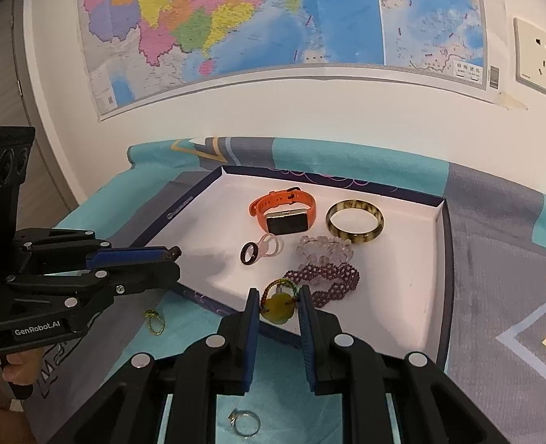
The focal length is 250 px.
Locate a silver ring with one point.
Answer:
(246,423)

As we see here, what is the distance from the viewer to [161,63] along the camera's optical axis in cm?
36.8

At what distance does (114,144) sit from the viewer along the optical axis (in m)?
0.620

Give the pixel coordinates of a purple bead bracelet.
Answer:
[327,274]

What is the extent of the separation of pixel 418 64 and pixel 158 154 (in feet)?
1.702

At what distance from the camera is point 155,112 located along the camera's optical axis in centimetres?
46.1

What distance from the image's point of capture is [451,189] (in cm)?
25.5

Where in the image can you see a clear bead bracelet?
(325, 248)

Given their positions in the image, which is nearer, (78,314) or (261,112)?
(78,314)

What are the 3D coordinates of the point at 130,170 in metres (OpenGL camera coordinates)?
(-0.350, 0.131, -0.518)

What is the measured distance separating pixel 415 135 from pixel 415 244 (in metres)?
0.150

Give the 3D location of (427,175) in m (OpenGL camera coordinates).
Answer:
(0.198, 0.063, -0.266)

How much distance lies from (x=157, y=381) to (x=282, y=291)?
0.075 meters

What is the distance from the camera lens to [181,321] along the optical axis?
7.49 inches

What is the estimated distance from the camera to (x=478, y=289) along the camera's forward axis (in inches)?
6.14

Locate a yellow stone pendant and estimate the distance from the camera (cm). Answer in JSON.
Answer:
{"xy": [278, 307], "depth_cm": 11.7}

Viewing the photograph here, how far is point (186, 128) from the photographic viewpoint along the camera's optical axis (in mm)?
446

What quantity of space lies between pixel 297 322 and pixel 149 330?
5.26 inches

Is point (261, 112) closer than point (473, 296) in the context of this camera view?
No

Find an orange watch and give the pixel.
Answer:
(283, 210)

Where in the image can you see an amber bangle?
(354, 221)

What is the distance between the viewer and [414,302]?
167mm
